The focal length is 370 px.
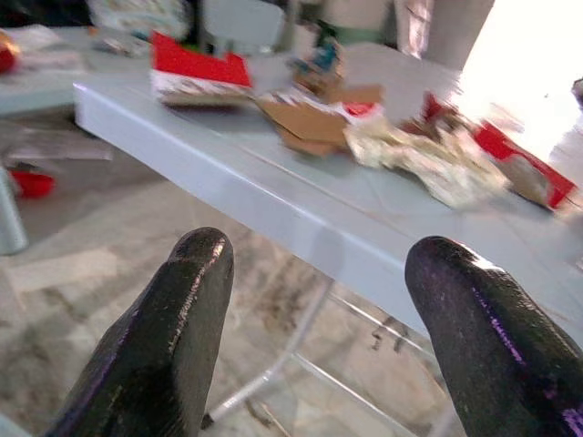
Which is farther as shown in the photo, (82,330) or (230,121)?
(82,330)

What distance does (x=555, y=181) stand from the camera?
1.172ft

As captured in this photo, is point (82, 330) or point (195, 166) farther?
point (82, 330)

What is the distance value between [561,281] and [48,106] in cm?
113.6

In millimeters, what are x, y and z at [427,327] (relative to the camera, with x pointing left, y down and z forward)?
(-34, 29, 93)

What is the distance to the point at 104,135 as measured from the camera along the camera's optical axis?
1.178 feet

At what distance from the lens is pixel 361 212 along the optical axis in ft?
0.909

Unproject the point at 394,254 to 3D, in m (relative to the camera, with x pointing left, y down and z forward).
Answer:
(-0.068, 0.027, 0.245)

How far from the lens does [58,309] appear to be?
978mm

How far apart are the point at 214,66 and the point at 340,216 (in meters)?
0.270

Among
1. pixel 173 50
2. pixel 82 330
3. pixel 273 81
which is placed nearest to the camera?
pixel 173 50

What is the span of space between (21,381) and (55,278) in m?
0.291

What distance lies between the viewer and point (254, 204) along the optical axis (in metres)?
0.286

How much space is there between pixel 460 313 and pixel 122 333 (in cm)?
6.5

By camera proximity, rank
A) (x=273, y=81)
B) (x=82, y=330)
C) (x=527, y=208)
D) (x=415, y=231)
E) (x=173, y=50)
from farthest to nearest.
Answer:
(x=82, y=330)
(x=273, y=81)
(x=173, y=50)
(x=527, y=208)
(x=415, y=231)

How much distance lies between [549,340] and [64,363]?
1.065m

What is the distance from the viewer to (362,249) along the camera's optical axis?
249mm

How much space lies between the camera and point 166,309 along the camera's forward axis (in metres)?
0.064

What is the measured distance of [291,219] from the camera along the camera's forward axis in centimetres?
27.2

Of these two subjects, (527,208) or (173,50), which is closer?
(527,208)

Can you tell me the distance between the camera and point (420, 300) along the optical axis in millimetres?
96

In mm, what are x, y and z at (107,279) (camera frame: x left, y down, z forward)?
(543, 195, 1078)

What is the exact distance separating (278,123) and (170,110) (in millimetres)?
102
